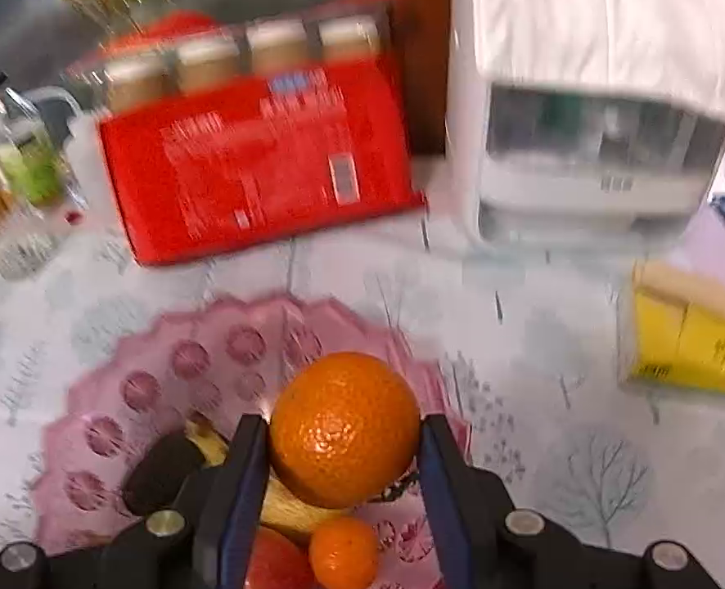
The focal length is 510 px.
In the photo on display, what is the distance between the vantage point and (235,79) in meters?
0.41

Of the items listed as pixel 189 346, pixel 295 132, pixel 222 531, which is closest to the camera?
pixel 222 531

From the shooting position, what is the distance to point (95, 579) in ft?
0.21

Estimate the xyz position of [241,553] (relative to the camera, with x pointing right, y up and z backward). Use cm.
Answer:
(-2.2, -4.8, -8.2)

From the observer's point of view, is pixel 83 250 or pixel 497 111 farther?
pixel 83 250

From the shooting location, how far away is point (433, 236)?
19.36 inches

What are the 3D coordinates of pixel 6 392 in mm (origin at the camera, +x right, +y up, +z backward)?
(-336, -93, -379)

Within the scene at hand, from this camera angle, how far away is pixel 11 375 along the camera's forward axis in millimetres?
392

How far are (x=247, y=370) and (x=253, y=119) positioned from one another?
0.22 m

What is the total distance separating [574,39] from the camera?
0.29 metres

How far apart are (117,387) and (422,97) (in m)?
0.43

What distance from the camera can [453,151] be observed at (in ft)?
1.59

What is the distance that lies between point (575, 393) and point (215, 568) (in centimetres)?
35.6

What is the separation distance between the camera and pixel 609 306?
16.66 inches

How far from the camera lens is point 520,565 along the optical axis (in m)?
0.07

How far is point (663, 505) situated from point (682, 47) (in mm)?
335

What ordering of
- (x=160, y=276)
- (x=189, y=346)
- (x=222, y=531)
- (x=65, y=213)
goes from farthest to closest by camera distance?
(x=65, y=213), (x=160, y=276), (x=189, y=346), (x=222, y=531)

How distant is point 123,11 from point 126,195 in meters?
0.26

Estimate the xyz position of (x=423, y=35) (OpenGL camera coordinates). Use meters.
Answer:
(0.068, 0.280, -0.489)

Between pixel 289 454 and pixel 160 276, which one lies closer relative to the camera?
pixel 289 454

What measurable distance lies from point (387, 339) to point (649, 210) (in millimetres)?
273

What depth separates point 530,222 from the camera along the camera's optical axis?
17.46 inches

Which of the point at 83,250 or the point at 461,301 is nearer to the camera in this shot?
the point at 461,301
